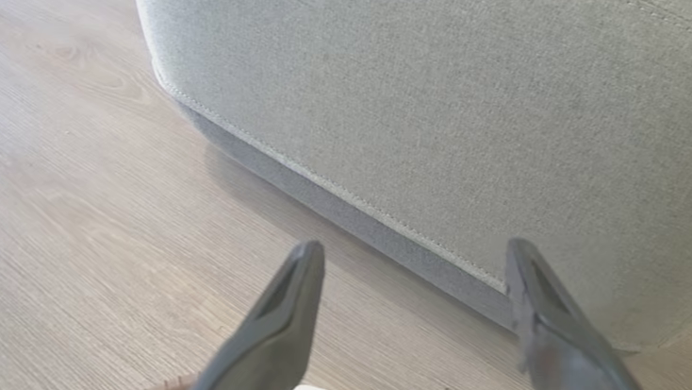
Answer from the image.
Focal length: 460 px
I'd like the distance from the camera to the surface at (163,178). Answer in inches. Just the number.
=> 22.5
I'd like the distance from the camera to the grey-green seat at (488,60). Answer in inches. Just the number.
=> 10.3
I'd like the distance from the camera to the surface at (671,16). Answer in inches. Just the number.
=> 8.3
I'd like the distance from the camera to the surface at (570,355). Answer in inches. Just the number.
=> 2.7
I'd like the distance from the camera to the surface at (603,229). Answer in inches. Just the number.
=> 10.4
